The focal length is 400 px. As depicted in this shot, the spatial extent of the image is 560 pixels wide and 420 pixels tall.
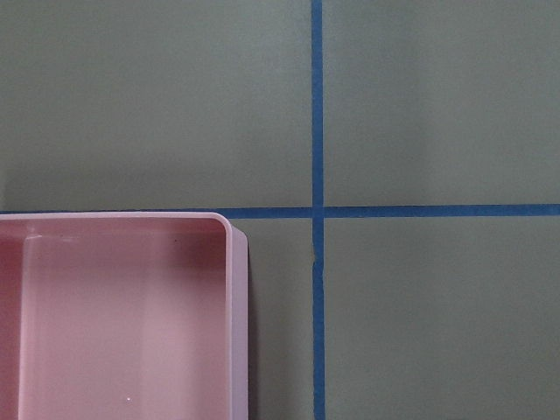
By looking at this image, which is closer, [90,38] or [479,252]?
[479,252]

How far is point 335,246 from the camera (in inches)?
14.75

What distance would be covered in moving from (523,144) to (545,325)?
0.161 meters

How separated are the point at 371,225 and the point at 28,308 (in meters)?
0.342

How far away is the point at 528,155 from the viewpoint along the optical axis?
365mm

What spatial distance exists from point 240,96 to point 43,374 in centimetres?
32.9

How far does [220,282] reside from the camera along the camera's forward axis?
1.246 ft

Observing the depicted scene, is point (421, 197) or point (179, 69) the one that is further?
point (179, 69)

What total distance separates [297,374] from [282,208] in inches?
5.99

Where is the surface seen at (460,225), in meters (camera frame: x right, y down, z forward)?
(0.162, 0.015, 0.366)

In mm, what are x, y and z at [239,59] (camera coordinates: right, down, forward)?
(-41, -146, 397)

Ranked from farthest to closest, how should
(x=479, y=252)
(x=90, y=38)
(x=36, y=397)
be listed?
1. (x=90, y=38)
2. (x=36, y=397)
3. (x=479, y=252)

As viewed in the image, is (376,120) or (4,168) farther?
(4,168)

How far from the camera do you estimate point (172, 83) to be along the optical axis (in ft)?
1.318

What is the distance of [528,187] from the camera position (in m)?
0.362

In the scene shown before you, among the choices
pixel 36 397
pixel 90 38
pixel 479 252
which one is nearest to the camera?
pixel 479 252

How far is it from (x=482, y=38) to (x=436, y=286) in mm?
235

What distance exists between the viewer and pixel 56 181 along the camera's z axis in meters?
0.405

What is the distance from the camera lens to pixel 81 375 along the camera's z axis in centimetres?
38.5

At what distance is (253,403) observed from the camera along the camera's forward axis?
37.0cm

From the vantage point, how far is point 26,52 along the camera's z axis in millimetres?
419

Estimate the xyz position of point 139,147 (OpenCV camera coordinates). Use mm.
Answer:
(-140, -61, 400)

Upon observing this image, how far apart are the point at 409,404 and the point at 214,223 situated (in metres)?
0.236
